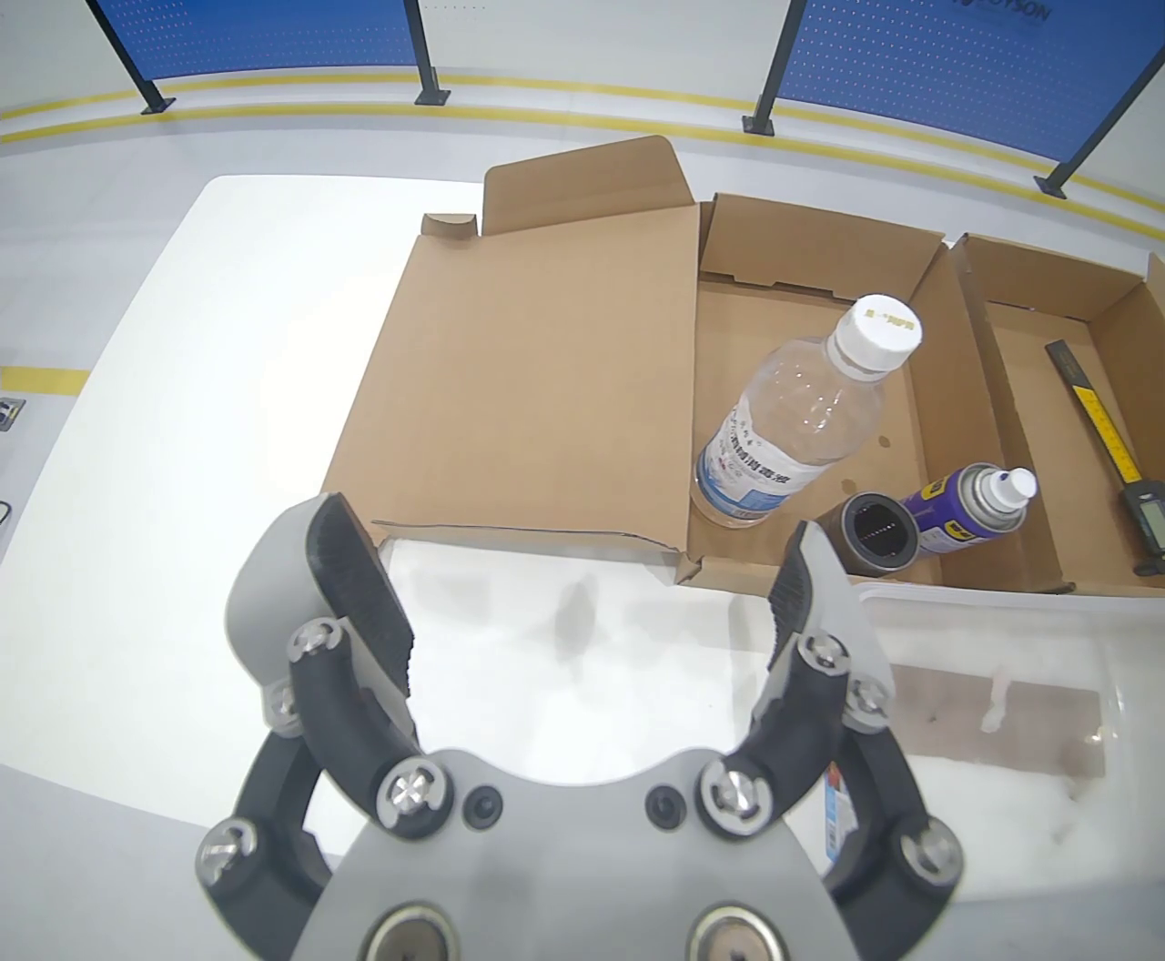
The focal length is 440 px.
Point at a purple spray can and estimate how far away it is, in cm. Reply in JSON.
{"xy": [965, 509], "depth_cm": 23.9}
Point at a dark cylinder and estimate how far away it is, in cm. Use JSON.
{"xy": [875, 536], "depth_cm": 27.2}
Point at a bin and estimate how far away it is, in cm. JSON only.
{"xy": [1000, 636], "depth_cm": 30.1}
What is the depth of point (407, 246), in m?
0.43
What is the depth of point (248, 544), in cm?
31.8
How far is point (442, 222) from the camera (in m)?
0.41
